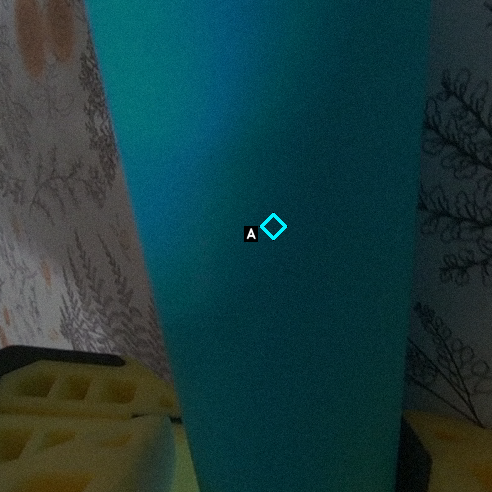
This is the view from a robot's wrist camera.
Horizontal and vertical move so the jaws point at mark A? Left by 2 millimetres, up by 50 millimetres.
